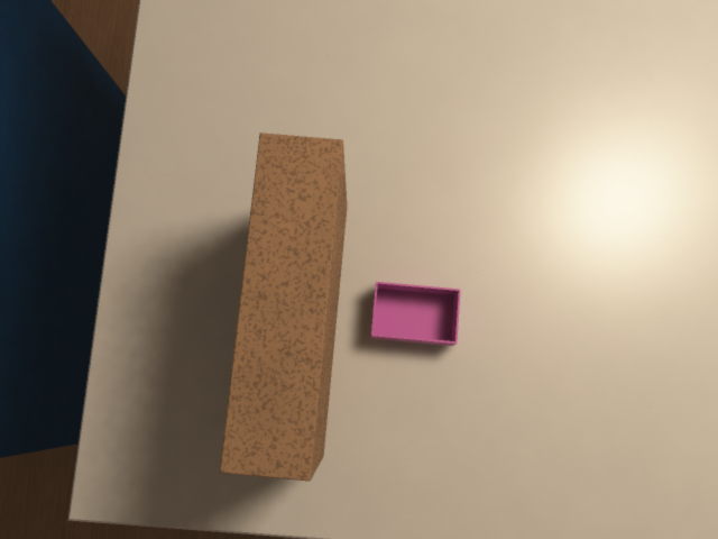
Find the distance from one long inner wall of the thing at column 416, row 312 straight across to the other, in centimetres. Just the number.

5

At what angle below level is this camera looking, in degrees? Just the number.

80

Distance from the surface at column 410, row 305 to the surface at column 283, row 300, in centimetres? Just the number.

21

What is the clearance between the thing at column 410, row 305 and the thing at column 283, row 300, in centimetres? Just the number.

3

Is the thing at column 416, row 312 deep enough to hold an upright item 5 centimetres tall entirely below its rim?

No.

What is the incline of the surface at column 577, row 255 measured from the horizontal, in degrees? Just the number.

0

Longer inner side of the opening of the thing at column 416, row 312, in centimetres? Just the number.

8

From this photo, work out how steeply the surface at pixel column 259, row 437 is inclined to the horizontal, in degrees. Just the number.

0

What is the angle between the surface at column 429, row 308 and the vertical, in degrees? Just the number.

90

